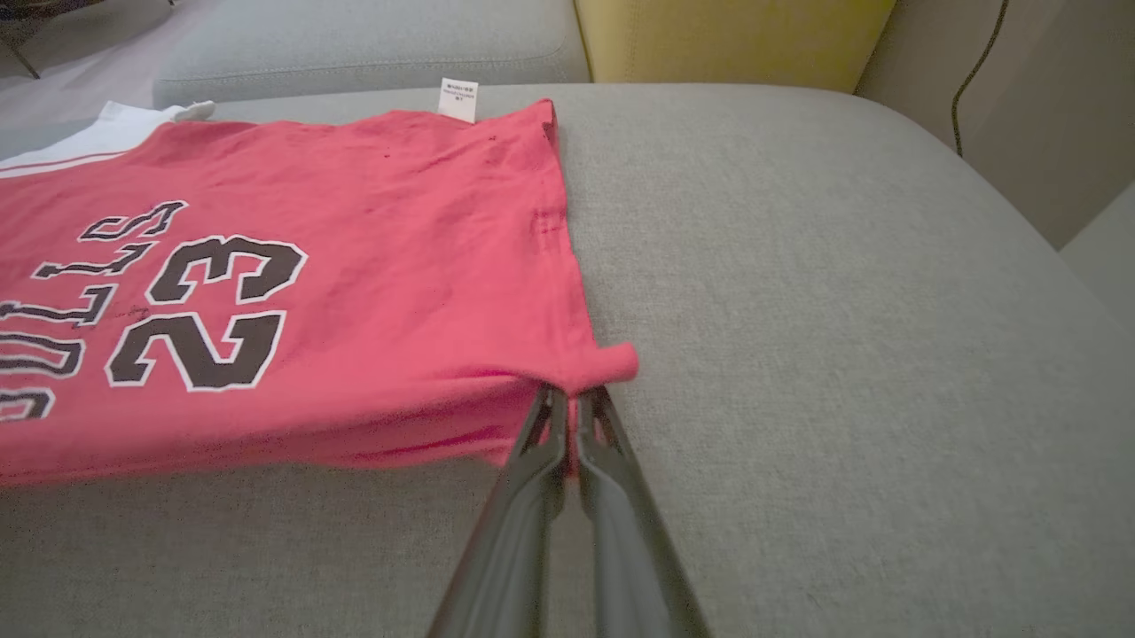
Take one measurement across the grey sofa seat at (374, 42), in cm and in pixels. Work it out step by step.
Physical span ≈ 53.4 cm
Opposite edges: (169, 55), (578, 30)
Span in pixels = sqrt((578 - 169)^2 + (55 - 30)^2) = 410 px
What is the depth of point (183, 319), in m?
0.206
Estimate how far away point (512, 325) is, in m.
0.195
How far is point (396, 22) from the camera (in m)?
0.529
